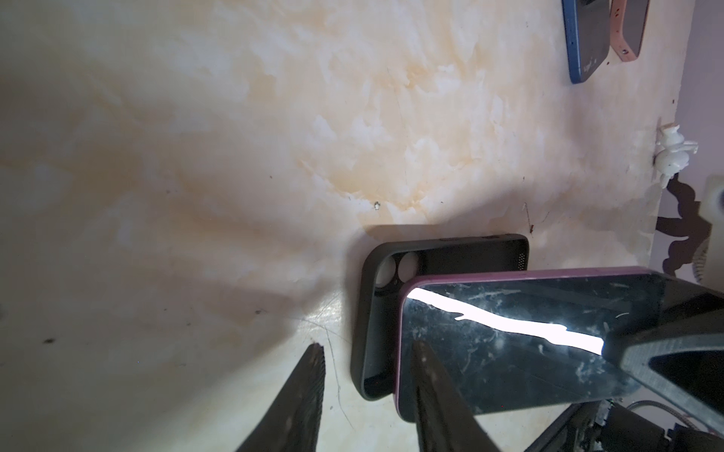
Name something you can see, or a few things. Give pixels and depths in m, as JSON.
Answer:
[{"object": "phone", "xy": [509, 344], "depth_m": 0.124}, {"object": "case", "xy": [451, 258], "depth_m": 0.151}]

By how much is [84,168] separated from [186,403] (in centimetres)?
7.6

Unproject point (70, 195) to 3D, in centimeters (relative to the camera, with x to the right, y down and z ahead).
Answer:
(-7.8, -0.5, 6.7)

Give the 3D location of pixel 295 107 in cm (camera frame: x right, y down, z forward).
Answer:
(-2.7, -3.8, 9.5)

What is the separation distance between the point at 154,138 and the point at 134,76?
0.016m

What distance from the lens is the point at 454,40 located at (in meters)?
0.136

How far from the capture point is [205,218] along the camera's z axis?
8.4 cm

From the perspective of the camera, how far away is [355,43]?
10.5 centimetres

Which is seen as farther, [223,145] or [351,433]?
[351,433]

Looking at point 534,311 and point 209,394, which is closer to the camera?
point 209,394

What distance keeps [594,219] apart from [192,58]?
38.8cm

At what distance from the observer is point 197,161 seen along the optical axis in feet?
0.264

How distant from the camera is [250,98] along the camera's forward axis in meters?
0.087

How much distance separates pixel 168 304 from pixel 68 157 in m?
0.046

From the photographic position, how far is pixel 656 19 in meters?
0.342

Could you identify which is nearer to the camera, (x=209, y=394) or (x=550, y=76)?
(x=209, y=394)

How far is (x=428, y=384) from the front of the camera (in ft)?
0.234

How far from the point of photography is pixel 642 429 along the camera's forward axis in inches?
12.81
